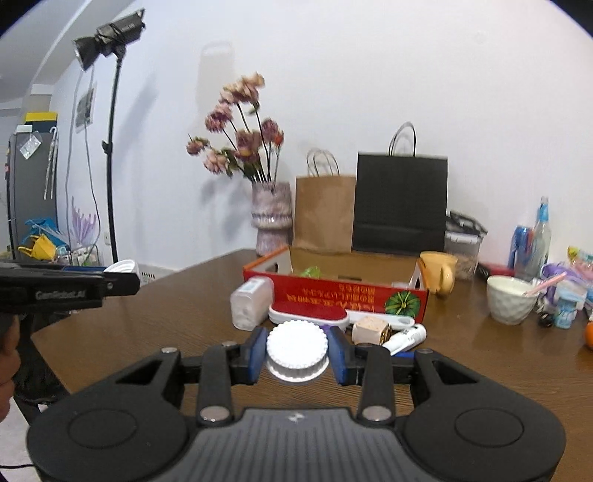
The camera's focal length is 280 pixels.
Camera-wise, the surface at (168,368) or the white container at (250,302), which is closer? surface at (168,368)
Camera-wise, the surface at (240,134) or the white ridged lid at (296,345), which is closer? white ridged lid at (296,345)
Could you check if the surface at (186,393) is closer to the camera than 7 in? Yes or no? No
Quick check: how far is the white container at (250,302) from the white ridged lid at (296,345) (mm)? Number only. 286
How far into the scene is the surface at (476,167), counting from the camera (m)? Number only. 0.664
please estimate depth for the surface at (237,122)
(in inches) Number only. 36.7
